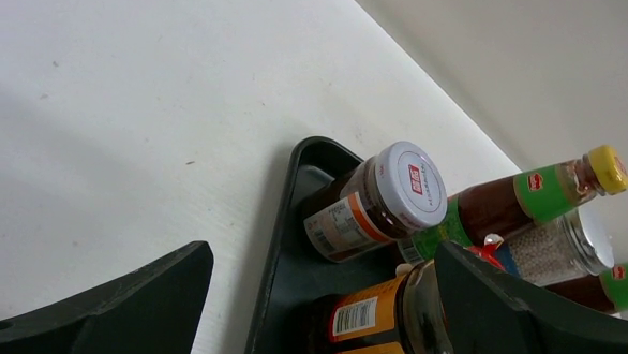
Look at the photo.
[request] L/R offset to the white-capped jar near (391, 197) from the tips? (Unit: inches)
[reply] 1.6 inches to the right, roughly.
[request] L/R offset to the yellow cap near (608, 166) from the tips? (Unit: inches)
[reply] 7.1 inches to the right, roughly.
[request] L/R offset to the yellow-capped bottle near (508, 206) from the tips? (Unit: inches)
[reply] 5.2 inches to the right, roughly.
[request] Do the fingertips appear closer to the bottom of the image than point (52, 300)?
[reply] No.
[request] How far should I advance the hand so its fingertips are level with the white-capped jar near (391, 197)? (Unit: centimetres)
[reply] About 8.6 centimetres along the axis.
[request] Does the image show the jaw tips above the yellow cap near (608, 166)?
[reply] No.
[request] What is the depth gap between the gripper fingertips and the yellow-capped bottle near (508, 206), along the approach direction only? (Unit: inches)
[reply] Approx. 4.3 inches.
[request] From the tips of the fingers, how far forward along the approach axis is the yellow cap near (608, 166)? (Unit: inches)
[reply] That'd be 4.2 inches.
